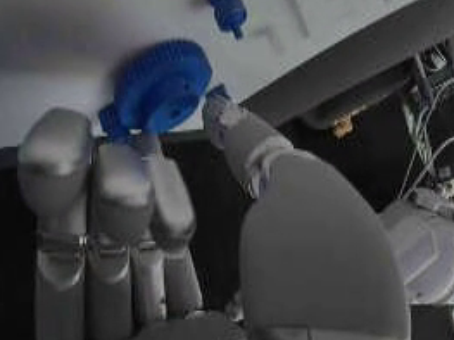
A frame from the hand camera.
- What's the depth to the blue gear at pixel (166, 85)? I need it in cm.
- About 11.9 centimetres
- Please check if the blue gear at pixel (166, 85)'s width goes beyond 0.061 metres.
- Nope
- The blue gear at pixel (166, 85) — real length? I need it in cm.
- About 7.4 centimetres
